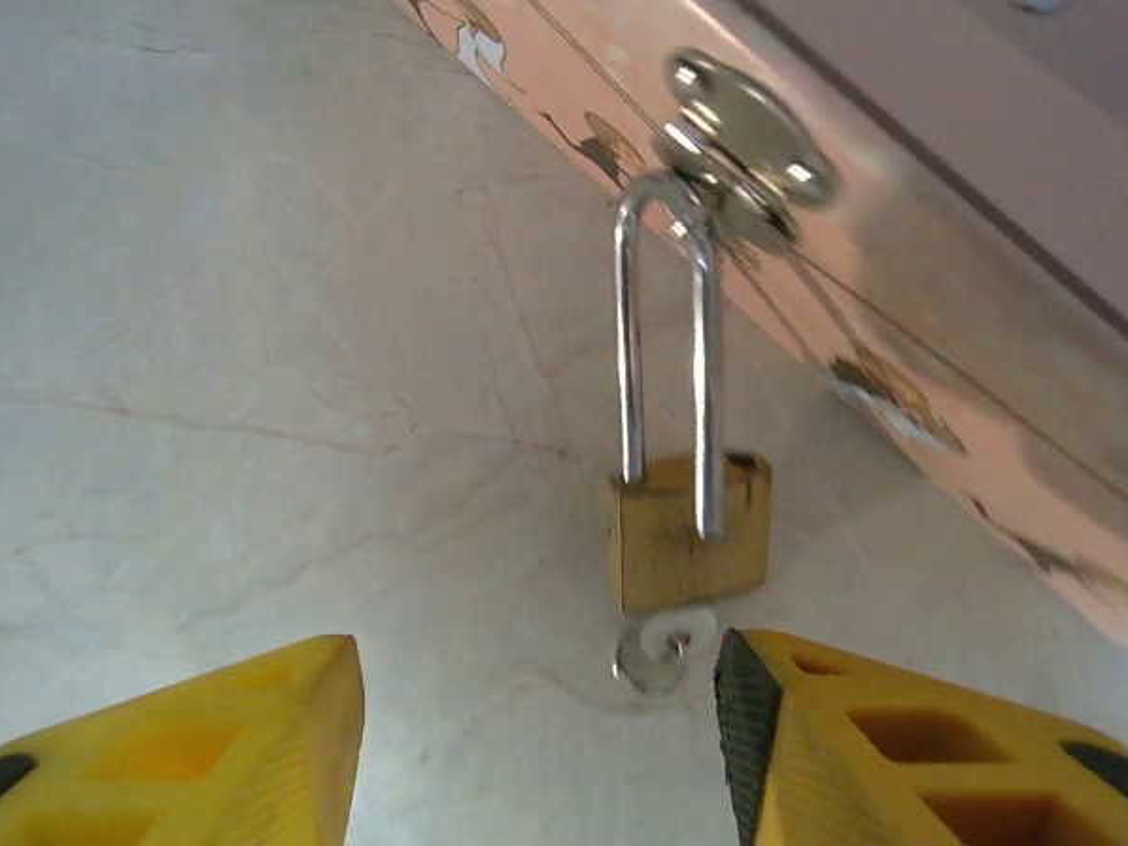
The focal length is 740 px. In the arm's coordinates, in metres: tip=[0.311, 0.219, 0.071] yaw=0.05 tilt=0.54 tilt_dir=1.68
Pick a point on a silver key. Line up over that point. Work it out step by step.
Silver key: pixel (662, 648)
Going straight down, the gripper lands at: (552, 588)
Gap right in the image ≈ 0.022 m
Gap up in the image ≈ -0.012 m
Image right, in the arm's axes = (cos(yaw), sin(yaw)) = (cos(0.05), sin(0.05)) = (0.999, 0.050)
Image up, in the arm's axes = (-sin(yaw), cos(yaw)) = (-0.050, 0.999)
Move = gap right × image right + gap up × image up = 0.022 × (0.999, 0.050) + (-0.012) × (-0.050, 0.999) = (0.023, -0.011) m
Goal = tip + move = (0.311, 0.219) + (0.023, -0.011) = (0.334, 0.208) m
Distance to move = √(0.023² + (-0.011)²) = 0.025 m
Lined up before moving (within 0.02 m)? 0.025 ≥ 0.02, so no
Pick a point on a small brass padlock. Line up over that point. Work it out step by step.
Small brass padlock: pixel (690, 535)
Going straight down, the gripper lands at: (552, 588)
Gap right in the image ≈ 0.026 m
Gap up in the image ≈ 0.013 m
Image right, in the arm's axes = (cos(yaw), sin(yaw)) = (cos(0.05), sin(0.05)) = (0.999, 0.050)
Image up, in the arm's axes = (-sin(yaw), cos(yaw)) = (-0.050, 0.999)
Move = gap right × image right + gap up × image up = 0.026 × (0.999, 0.050) + 0.013 × (-0.050, 0.999) = (0.025, 0.014) m
Goal = tip + move = (0.311, 0.219) + (0.025, 0.014) = (0.336, 0.233) m
Distance to move = √(0.025² + 0.014²) = 0.029 m
Lined up before moving (within 0.02 m)? 0.029 ≥ 0.02, so no
